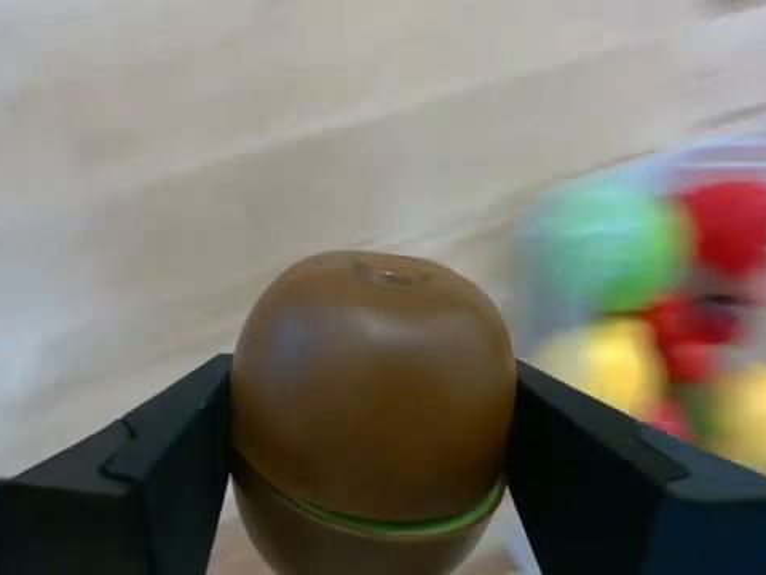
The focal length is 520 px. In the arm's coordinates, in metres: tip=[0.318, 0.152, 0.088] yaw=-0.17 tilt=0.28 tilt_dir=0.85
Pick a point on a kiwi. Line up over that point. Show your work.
Kiwi: at (371, 401)
Spot straight below the gripper: (374, 382)
Gap right in the image: about -0.008 m
Gap up in the image: about 0.006 m (measured in the arm's xy plane; from this camera angle, the point appears below the landing spot)
Image right, in the arm's axes = (cos(yaw), sin(yaw)) = (cos(-0.17), sin(-0.17)) = (0.986, -0.169)
Image up, in the arm's axes = (-sin(yaw), cos(yaw)) = (0.169, 0.986)
Move = gap right * image right + gap up * image up = -0.008 * (0.986, -0.169) + 0.006 * (0.169, 0.986) = (-0.007, 0.007) m
New position = tip + move = (0.318, 0.152) + (-0.007, 0.007) = (0.311, 0.159) m
Distance to move = sqrt((-0.007)^2 + 0.007^2) = 0.010 m
Lined up before the move (within 0.02 m)? 0.010 < 0.02, so yes
